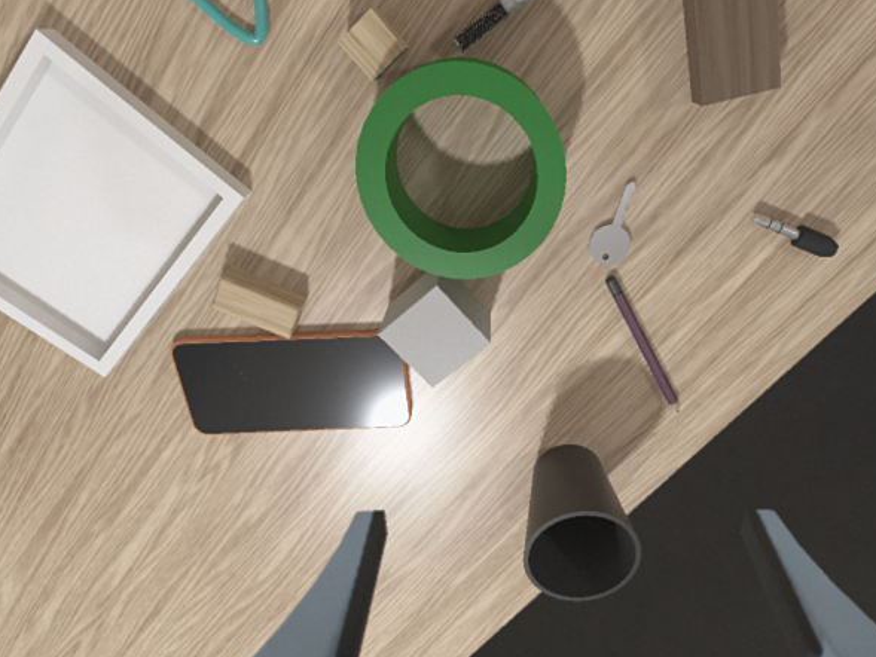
[INFO] fingertips to the pencil at [641, 341]: 31.8 cm.
[INFO] left or right from the gripper to the cube at [374, 43]: Left.
[INFO] the spot at [156, 460] separation from fingertips: 42.9 cm.
[INFO] the key at [613, 234] from gripper fingertips: 30.2 cm.
